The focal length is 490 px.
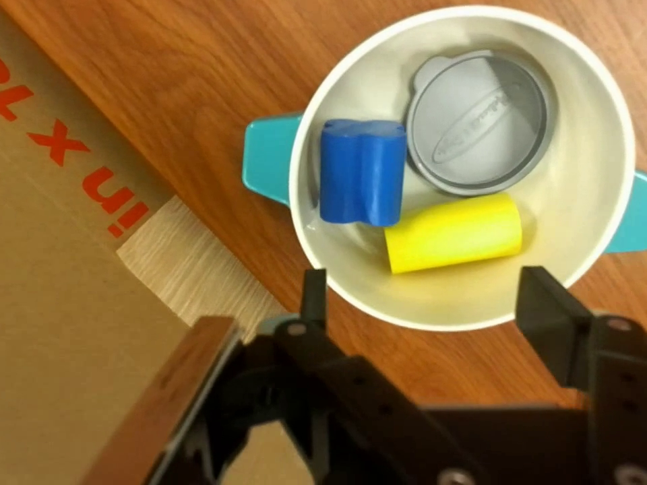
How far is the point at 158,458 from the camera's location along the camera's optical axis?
0.270ft

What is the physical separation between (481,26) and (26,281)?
0.683 feet

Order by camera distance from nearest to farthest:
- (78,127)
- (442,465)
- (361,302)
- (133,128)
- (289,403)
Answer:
(442,465), (289,403), (361,302), (133,128), (78,127)

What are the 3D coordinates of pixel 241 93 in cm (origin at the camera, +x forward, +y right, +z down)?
(23.7, -3.9, -7.1)

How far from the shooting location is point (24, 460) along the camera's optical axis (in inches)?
6.85

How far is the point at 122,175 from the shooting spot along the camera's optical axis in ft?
0.906

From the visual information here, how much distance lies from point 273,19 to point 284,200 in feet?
0.289

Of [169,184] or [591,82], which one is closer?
[591,82]

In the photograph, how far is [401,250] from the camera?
0.754ft

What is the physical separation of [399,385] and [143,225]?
17.5 cm

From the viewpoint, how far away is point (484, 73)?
21.9cm

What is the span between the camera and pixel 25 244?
214 millimetres

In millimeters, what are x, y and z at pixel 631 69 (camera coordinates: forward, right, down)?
(217, 138, -77)

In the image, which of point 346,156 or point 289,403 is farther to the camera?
point 346,156

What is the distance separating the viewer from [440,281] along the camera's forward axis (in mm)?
232

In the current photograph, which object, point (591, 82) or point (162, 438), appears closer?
point (162, 438)

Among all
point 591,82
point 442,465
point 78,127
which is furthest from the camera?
point 78,127

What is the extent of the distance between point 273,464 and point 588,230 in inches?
7.68

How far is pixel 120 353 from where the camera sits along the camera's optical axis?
22.2 centimetres

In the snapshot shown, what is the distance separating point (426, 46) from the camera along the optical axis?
8.15 inches

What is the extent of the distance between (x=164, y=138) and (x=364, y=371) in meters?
0.191

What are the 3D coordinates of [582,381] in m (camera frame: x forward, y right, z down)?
(0.129, 0.069, 0.037)

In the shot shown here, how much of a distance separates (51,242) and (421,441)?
20.3cm
